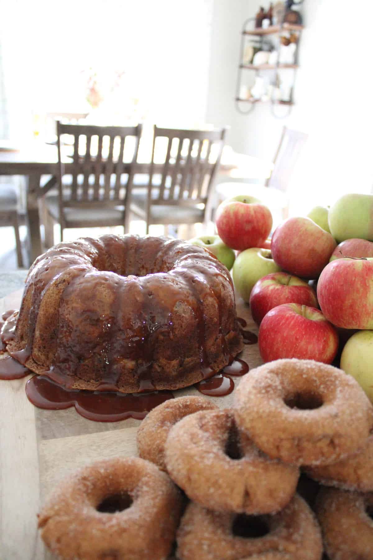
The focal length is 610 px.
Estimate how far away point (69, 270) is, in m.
0.58
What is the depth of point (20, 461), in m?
0.48
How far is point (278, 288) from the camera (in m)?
0.64
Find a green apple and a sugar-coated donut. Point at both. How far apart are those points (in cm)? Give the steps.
Green apple: at (252, 269), depth ~ 70.8 cm
Sugar-coated donut: at (225, 466), depth ~ 39.8 cm
Gap in the image plane ~ 14.2 cm
Depth gap = 70.8 - 39.8 = 31.0 cm
Total distance = sqrt(gap in the image plane**2 + depth gap**2) = sqrt(14.2**2 + 31.0**2) = 34.1 cm
